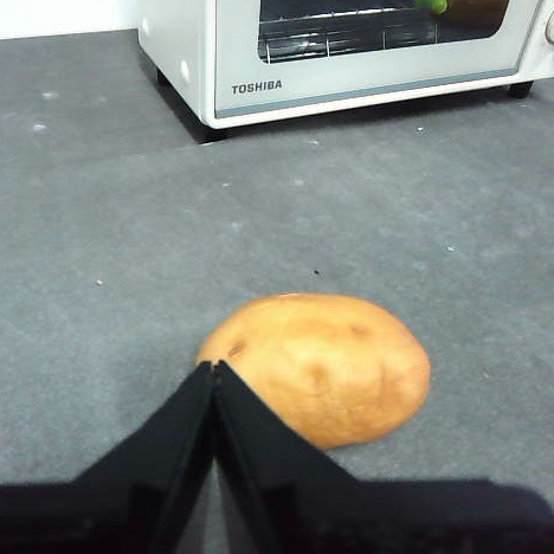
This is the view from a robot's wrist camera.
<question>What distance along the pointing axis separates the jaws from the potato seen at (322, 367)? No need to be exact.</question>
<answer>6 centimeters</answer>
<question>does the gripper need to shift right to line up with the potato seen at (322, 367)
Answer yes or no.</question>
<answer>Yes</answer>
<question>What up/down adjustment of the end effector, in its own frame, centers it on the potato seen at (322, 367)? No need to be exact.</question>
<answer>Down 3 centimeters</answer>
